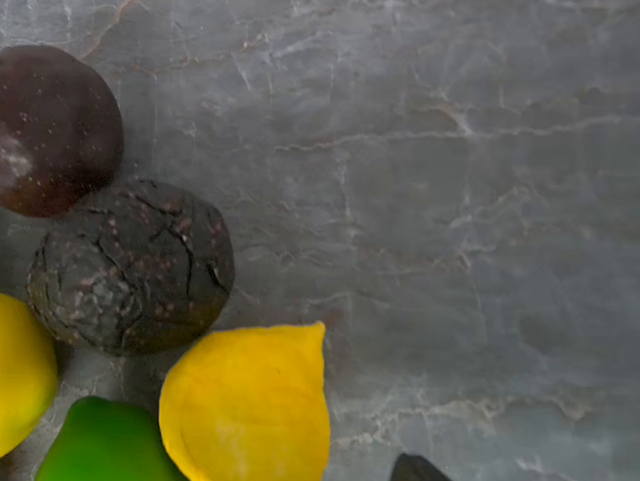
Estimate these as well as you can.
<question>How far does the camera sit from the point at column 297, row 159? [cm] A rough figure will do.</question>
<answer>18 cm</answer>
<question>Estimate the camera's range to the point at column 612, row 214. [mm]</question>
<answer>175 mm</answer>
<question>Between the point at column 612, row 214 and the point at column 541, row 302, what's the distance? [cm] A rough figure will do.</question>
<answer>4 cm</answer>
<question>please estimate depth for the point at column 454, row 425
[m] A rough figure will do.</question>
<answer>0.16 m</answer>
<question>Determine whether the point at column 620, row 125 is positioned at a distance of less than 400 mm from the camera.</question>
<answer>yes</answer>
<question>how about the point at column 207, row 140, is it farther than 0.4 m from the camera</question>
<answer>no</answer>
